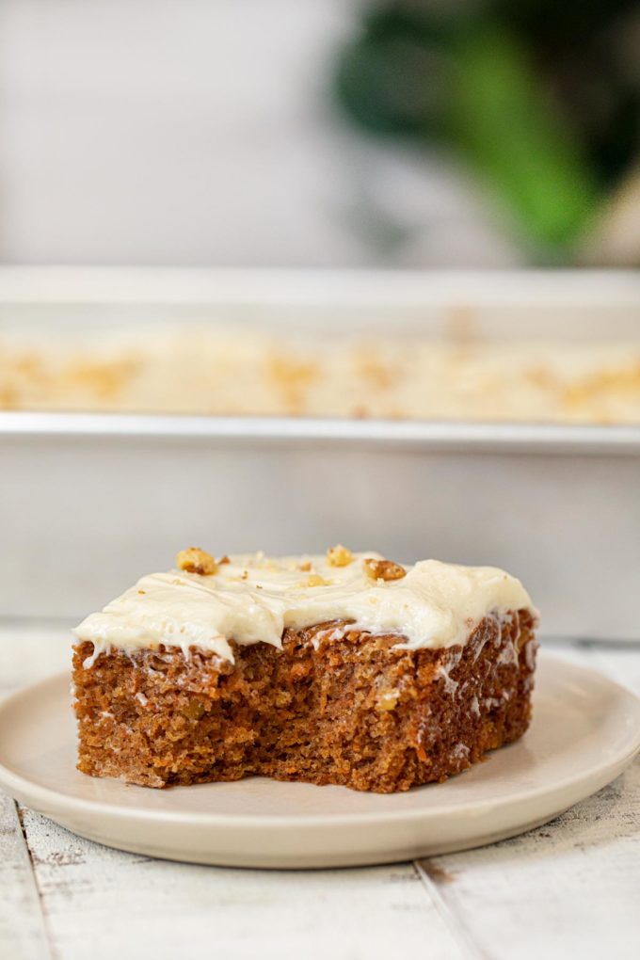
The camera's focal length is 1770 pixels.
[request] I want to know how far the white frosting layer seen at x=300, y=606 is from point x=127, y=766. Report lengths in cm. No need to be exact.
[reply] Roughly 5 centimeters in a straight line.
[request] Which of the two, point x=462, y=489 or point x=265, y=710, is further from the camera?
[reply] Point x=462, y=489.
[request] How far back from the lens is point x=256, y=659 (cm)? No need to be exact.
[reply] Around 39 centimeters.
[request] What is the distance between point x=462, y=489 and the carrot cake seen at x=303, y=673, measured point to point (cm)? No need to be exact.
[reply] Roughly 13 centimeters.
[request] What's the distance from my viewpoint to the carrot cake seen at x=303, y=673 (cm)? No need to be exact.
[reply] The carrot cake seen at x=303, y=673 sits about 39 centimeters away.
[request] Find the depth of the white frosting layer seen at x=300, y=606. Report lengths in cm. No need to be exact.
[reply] Roughly 39 centimeters from the viewpoint.
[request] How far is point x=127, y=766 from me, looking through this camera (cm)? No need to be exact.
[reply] I'd estimate 38 centimeters.
